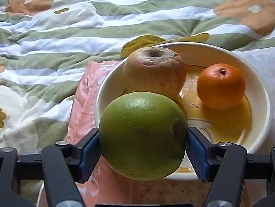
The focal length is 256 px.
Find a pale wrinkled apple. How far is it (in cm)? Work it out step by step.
Position in the image: (155, 71)
Edge pixels: (123, 64), (185, 75)
Span in the image = sqrt((185 - 123)^2 + (75 - 64)^2) = 63 px
Actual span ≈ 7.1 cm
Distance from the camera = focal length * actual span / span in the image = 256 * 7.1 / 63 = 28.9 cm
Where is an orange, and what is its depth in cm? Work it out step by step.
Position in the image: (220, 86)
Edge pixels: (220, 63), (220, 110)
Span in the image = 110 - 63 = 47 px
Actual span ≈ 5.3 cm
Distance from the camera = focal length * actual span / span in the image = 256 * 5.3 / 47 = 28.9 cm
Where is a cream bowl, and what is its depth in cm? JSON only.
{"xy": [259, 91], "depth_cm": 27.5}
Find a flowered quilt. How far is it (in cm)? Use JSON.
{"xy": [81, 19], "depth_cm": 87.6}
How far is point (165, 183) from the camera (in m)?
0.238
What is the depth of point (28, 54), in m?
0.783
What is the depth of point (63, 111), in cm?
56.5
